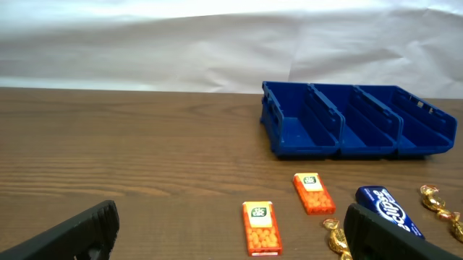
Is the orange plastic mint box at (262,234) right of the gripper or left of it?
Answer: right
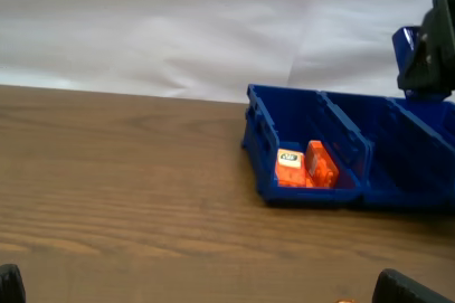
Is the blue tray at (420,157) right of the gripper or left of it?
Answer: right
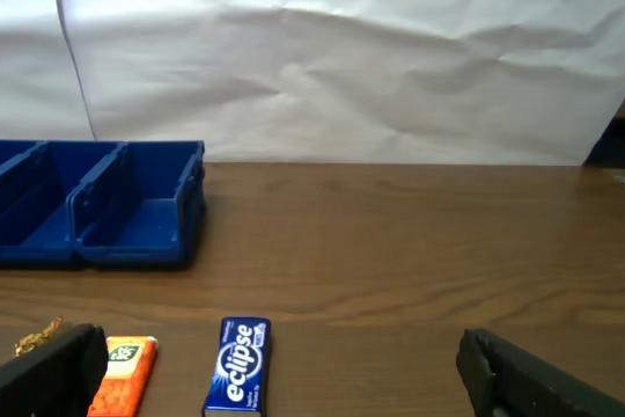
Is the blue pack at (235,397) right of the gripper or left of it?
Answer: left
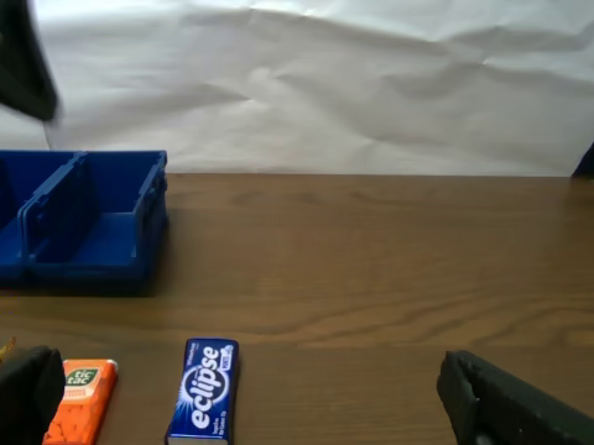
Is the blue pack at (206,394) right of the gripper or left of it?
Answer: left
